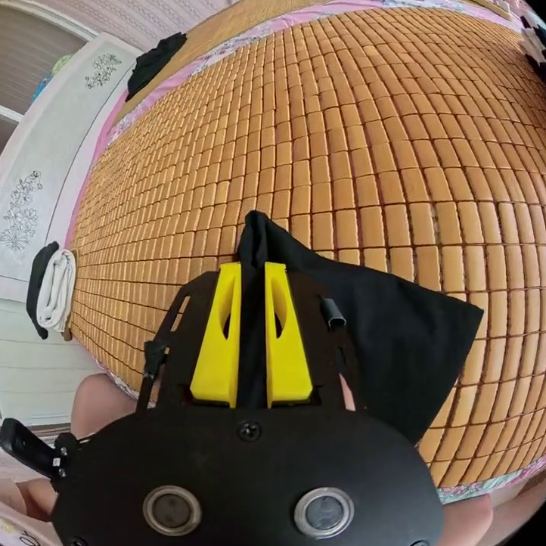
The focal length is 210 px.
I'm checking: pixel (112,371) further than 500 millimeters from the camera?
no
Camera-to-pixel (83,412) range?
267 millimeters
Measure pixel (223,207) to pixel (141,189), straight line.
245 millimeters
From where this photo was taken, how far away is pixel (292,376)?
64 millimeters
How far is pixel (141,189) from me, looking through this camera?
352 millimeters
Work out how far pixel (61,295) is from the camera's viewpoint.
413 millimeters
